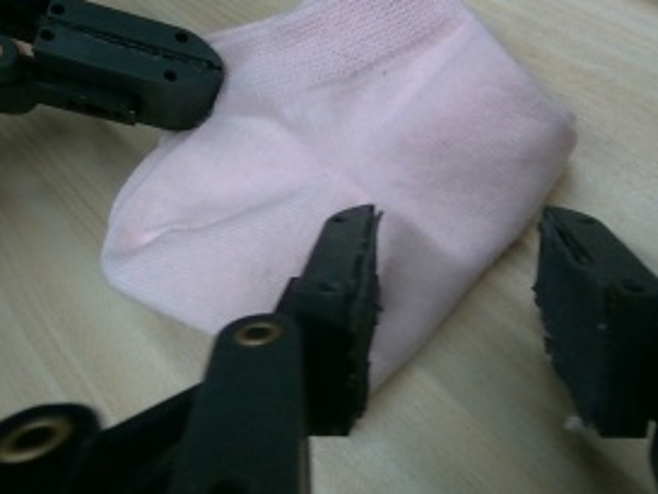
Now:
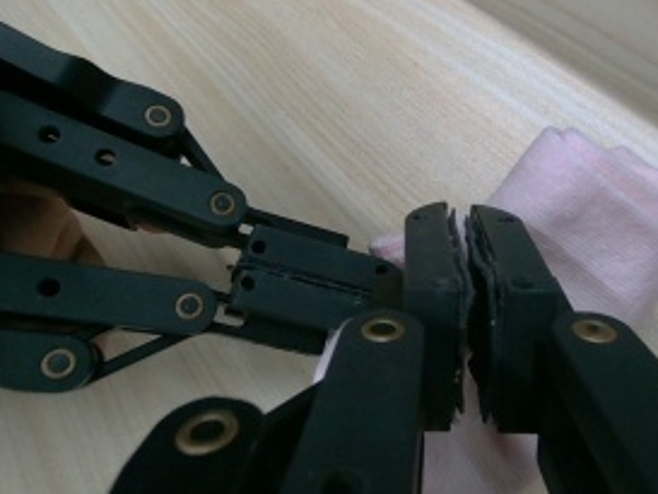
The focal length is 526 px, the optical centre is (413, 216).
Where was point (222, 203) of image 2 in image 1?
out of view
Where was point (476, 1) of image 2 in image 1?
out of view
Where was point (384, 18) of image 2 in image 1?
out of view
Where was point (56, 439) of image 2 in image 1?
out of view
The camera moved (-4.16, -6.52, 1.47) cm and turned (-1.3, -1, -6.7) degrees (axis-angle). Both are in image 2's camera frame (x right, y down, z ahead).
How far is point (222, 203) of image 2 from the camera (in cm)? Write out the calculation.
Same point in image 1: out of view, so can't triangulate
Estimated depth ~ 10.7 cm
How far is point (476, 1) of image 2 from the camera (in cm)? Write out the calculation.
Same point in image 1: out of view, so can't triangulate
Estimated depth ~ 17.2 cm
